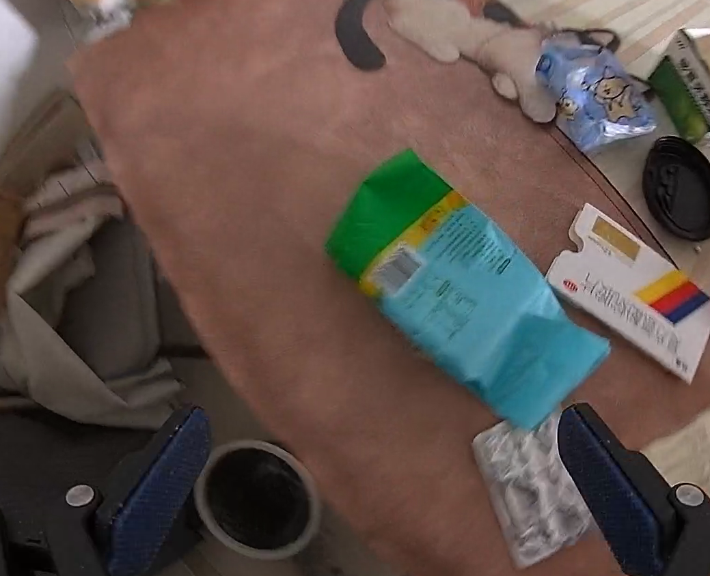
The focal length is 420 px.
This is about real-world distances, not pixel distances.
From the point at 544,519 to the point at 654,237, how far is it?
0.633ft

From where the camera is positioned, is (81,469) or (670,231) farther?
(81,469)

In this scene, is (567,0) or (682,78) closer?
(682,78)

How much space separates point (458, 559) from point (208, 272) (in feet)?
0.791

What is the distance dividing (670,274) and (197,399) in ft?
3.396

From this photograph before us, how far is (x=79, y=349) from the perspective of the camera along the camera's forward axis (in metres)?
0.595

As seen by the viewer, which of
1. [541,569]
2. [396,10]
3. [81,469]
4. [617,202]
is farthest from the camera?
[81,469]

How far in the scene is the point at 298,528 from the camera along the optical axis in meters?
0.714

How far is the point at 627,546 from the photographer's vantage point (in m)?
0.061

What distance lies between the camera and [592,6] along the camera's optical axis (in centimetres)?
25.6

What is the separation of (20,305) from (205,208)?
0.439 m

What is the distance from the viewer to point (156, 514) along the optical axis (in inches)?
2.84

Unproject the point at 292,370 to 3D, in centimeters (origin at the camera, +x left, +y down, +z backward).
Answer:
(3.7, 4.9, -24.5)

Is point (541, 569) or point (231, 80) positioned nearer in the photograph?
point (541, 569)

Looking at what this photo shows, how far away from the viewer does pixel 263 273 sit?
0.257m

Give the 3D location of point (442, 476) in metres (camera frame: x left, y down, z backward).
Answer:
(-0.049, 0.109, -0.222)

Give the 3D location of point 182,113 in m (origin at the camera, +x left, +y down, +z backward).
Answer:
(0.136, -0.134, -0.288)

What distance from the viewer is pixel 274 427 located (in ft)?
0.799

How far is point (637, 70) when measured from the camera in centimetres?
24.2

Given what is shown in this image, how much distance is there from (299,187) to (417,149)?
0.259ft

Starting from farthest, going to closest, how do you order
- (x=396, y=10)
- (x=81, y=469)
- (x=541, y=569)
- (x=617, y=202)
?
(x=81, y=469), (x=396, y=10), (x=617, y=202), (x=541, y=569)

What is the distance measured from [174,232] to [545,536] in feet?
1.024

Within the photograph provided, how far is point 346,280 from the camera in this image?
248mm
